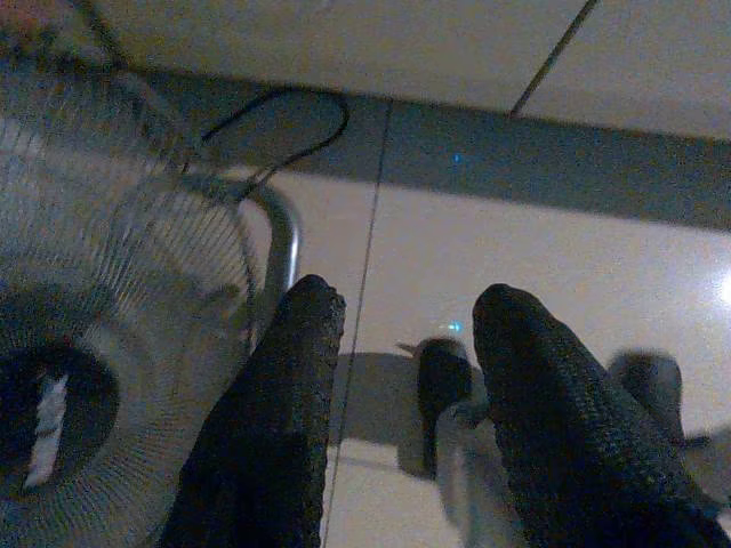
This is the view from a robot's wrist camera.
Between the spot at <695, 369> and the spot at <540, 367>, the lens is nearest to the spot at <540, 367>.
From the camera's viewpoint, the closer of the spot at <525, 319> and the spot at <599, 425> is the spot at <599, 425>.
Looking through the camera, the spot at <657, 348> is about 60.2 centimetres away.
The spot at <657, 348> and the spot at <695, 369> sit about 5.5 centimetres from each other.
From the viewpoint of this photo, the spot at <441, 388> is 55.8 centimetres away.
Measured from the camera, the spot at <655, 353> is 60.1 centimetres away.
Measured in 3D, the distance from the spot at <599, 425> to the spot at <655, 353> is 64.8 centimetres.
